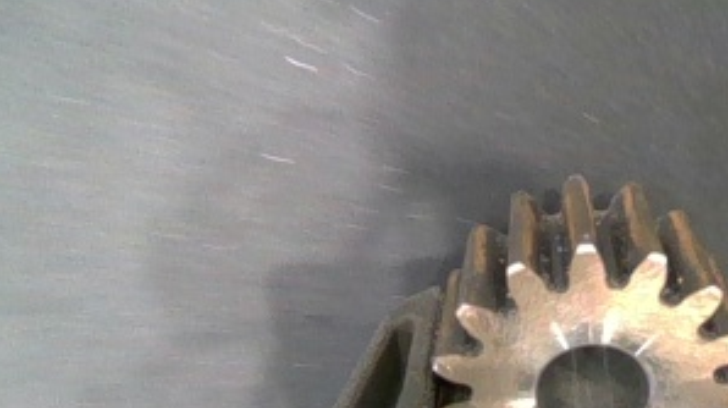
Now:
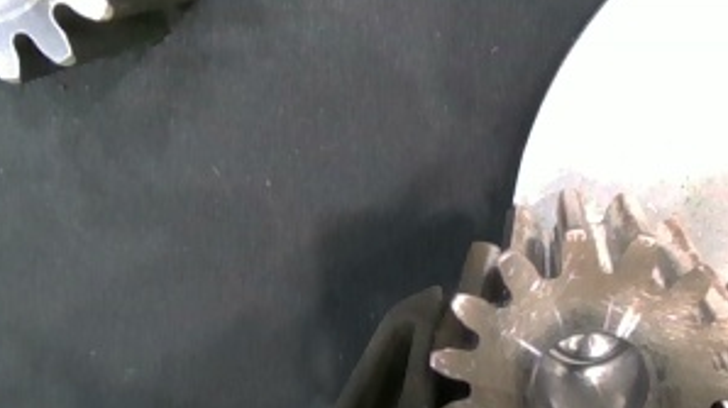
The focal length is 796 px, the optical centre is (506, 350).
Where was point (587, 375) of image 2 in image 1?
moved
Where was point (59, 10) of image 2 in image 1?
out of view
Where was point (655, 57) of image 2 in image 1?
out of view
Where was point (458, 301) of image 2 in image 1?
moved
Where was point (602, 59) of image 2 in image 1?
out of view
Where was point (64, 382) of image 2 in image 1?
out of view
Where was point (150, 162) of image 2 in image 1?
out of view
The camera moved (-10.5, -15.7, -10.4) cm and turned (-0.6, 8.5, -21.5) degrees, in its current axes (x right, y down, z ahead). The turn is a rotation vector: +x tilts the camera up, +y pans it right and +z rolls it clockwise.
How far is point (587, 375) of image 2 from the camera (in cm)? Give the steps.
Same point in image 1: it moved, so can't triangulate
Depth by eye ~ 10.5 cm
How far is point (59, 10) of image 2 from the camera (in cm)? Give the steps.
Same point in image 1: out of view, so can't triangulate
Depth by eye ~ 11.3 cm
